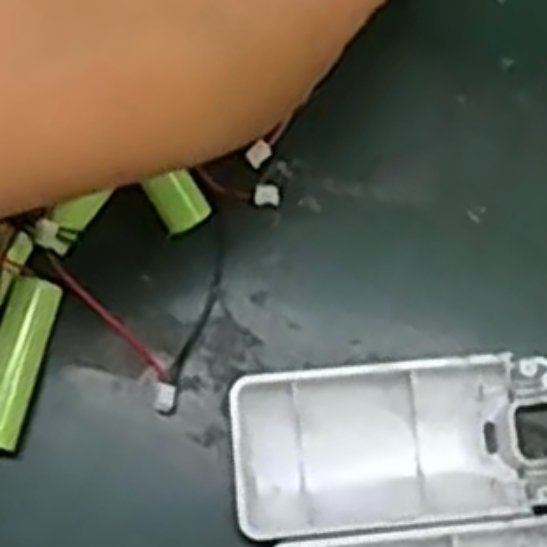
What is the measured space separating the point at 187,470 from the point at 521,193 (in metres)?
0.132

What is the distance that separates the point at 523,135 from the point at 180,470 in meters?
0.148

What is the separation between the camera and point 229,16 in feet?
0.943

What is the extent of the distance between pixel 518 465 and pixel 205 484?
0.090m

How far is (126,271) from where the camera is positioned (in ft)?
1.193

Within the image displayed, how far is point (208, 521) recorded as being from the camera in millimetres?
349

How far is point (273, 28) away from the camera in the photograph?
0.960 feet

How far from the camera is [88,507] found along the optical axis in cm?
35.1

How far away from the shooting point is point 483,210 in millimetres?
370

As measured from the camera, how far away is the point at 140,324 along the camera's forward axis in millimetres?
362

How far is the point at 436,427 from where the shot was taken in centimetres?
35.2

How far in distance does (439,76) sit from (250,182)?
71 mm

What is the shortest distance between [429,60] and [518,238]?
0.212ft

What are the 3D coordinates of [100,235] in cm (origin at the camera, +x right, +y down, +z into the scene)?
(-5.2, -1.2, 36.5)

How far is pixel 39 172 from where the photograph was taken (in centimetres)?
27.9

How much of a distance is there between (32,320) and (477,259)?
0.441 feet

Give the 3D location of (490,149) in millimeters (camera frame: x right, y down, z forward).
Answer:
(68, -39, 376)

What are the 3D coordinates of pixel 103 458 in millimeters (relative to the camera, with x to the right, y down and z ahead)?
(-49, 54, 354)
